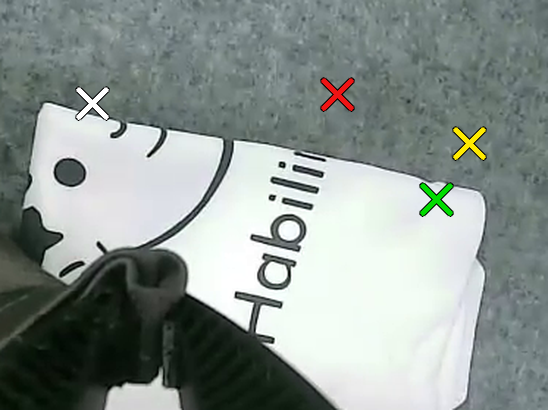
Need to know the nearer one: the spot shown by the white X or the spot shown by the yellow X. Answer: spot shown by the white X
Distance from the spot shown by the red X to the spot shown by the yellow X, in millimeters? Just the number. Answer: 58
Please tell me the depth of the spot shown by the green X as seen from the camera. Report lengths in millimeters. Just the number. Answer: 250
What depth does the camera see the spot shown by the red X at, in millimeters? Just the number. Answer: 260
